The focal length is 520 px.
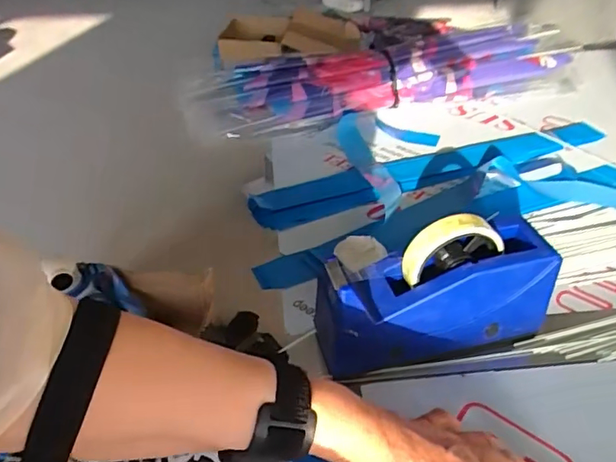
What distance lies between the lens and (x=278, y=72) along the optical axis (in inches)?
30.87

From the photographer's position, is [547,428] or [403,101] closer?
[547,428]

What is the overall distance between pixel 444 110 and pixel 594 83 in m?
0.280

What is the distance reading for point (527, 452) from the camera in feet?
1.317

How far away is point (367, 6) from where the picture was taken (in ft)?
8.565

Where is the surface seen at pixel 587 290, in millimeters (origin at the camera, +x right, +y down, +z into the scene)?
(289, 61, 537)

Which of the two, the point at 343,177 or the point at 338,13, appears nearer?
the point at 343,177

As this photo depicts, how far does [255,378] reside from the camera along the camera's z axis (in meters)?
0.290

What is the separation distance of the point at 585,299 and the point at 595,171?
253mm

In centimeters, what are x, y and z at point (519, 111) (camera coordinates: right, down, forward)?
(36.1, -20.4, 88.8)

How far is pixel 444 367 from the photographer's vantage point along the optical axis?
0.467m

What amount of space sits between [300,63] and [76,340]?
2.073 ft

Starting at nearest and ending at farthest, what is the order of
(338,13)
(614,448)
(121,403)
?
(121,403)
(614,448)
(338,13)

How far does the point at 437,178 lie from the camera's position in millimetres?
698

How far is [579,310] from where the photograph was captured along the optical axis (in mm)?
524

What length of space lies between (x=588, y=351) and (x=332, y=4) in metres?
2.399

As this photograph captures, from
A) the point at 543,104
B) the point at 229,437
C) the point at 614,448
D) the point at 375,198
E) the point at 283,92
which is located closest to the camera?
the point at 229,437

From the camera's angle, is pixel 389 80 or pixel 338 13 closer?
pixel 389 80

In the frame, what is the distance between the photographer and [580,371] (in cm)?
46.5

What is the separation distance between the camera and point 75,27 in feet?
7.684

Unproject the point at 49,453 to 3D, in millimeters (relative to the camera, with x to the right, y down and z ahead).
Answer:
(-122, 105, 246)

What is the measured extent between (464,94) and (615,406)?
22.00 inches

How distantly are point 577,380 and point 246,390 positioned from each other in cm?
32.5
